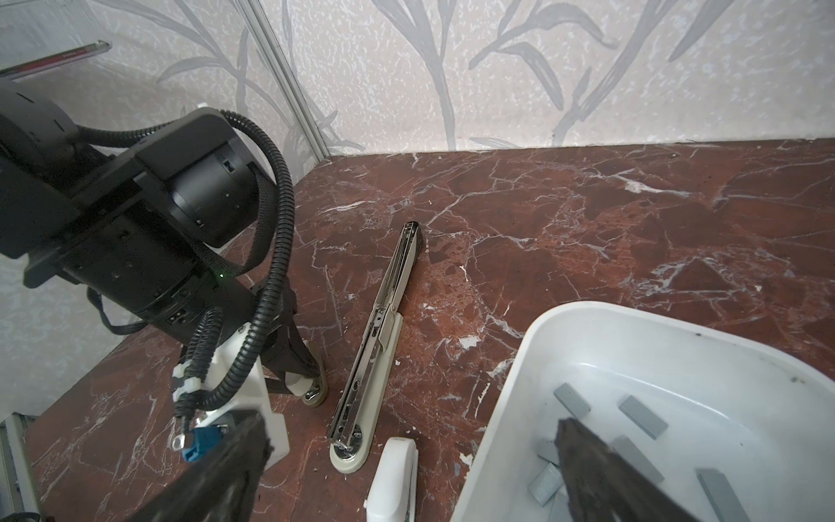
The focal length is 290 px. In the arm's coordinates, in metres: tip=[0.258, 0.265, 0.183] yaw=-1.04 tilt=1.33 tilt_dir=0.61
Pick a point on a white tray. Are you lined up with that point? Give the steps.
White tray: pixel (743, 403)
Where the gripper would land, going straight down: (465, 508)
Error right in the image ≈ 0.181 m
Error up in the image ≈ 0.046 m
Image right, in the arm's axes = (cos(yaw), sin(yaw)) = (cos(-1.04), sin(-1.04)) = (0.506, -0.862)
Image up, in the arm's axes = (-sin(yaw), cos(yaw)) = (0.862, 0.506)
Move = error right × image right + error up × image up = 0.181 × (0.506, -0.862) + 0.046 × (0.862, 0.506) = (0.131, -0.133) m
Goal = tip + move = (0.258, 0.265) + (0.131, -0.133) = (0.389, 0.132) m
Distance to move = √(0.131² + (-0.133)²) = 0.187 m
Lined up (within 0.02 m)? 0.187 ≥ 0.02, so no
